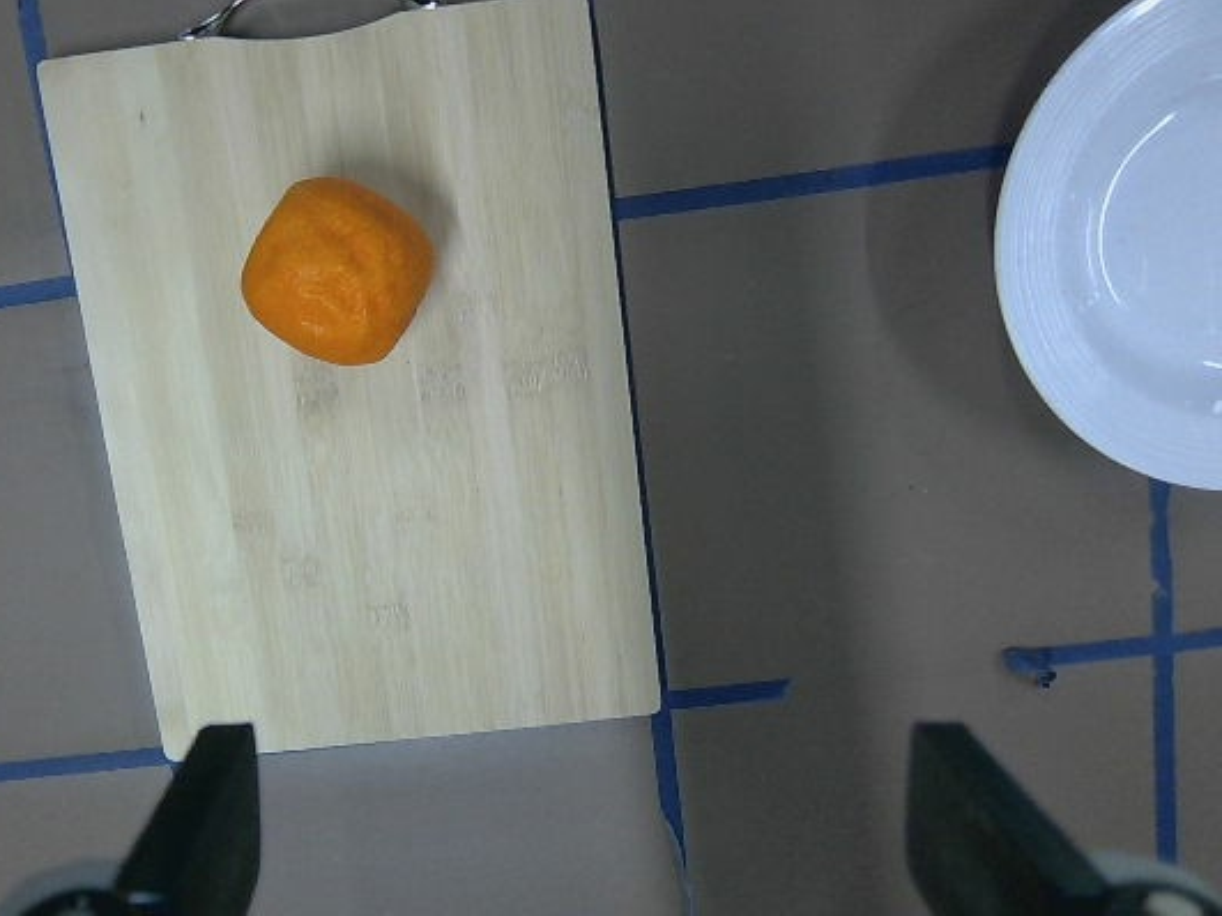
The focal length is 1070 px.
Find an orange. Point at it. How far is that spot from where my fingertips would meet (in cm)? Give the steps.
Where the fingertips would meet: pixel (574, 750), depth ≈ 16.0 cm
Orange: pixel (339, 265), depth ≈ 40.3 cm
Ahead = object depth - fingertip depth = 40.3 - 16.0 = 24.3 cm
Right of the fingertips ≈ -7.0 cm
Down from the fingertips ≈ -9.6 cm
Distance = √(ahead² + right² + down²) = √(24.3² + (-7.0)² + (-9.6)²) = 27.0 cm
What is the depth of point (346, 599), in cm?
49.8
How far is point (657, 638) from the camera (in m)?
0.509
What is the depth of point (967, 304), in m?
0.478
